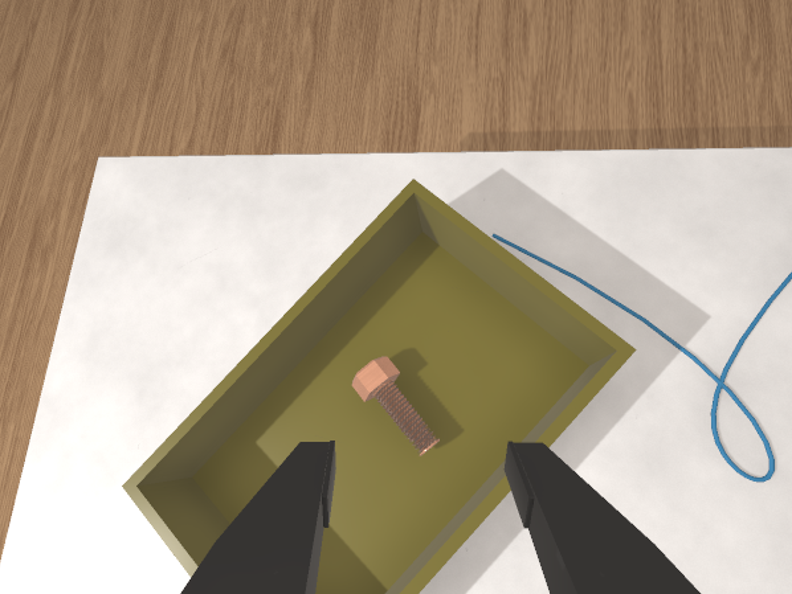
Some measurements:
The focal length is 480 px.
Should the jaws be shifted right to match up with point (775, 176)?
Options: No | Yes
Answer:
Yes
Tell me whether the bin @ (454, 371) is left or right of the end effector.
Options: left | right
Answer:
right
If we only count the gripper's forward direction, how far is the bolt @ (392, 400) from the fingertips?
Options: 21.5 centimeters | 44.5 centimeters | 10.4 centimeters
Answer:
21.5 centimeters
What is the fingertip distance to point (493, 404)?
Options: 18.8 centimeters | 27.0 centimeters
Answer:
27.0 centimeters
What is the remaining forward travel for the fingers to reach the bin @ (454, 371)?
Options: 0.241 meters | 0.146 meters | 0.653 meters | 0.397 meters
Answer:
0.241 meters
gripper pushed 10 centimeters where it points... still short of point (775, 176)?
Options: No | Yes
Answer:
Yes
